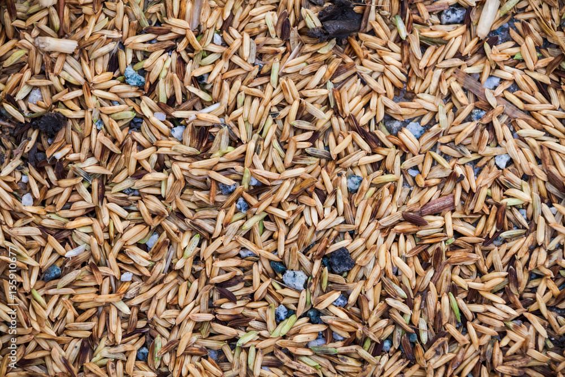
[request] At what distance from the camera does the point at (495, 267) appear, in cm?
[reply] The point at (495, 267) sits about 19.1 cm away.
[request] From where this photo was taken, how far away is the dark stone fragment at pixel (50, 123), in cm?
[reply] Estimated at 18.4 cm.
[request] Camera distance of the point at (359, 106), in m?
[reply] It's about 0.190 m away.
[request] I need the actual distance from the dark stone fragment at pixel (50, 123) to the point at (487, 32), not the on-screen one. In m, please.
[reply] My estimate is 0.157 m.
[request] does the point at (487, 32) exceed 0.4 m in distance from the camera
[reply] no
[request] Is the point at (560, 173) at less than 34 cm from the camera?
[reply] yes
